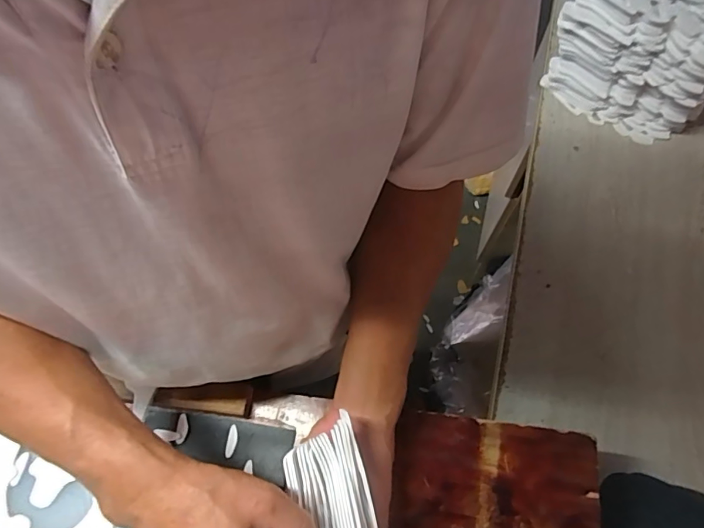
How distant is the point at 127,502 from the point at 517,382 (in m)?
0.492

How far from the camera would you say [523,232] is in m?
0.706

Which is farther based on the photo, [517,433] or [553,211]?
[553,211]

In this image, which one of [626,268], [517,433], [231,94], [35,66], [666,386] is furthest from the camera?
[626,268]

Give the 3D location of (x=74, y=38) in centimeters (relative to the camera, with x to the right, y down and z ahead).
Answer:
(-10.0, -8.1, 18.2)

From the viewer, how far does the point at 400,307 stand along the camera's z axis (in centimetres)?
40.5

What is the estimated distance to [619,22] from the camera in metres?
0.645

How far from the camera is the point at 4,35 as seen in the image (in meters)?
0.178

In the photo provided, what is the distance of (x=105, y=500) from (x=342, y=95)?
0.959 ft

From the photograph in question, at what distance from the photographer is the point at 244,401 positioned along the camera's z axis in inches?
19.01

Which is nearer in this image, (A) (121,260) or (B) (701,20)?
(A) (121,260)

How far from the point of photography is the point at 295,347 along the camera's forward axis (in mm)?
422

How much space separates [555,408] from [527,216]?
0.290 meters

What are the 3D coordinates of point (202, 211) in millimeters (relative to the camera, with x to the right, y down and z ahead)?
(-81, -28, 266)

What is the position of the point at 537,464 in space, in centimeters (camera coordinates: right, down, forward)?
(19.4, 20.9, 46.3)

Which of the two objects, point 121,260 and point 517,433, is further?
point 517,433

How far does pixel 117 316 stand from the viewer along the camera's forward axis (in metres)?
0.314

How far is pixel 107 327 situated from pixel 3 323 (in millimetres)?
65

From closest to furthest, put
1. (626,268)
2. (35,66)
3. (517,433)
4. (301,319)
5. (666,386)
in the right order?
(35,66) < (301,319) < (517,433) < (666,386) < (626,268)

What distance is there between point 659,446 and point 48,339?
26.83 inches

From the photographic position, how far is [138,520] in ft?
0.984

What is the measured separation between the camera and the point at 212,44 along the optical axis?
206 mm

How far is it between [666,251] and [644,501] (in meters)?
0.361
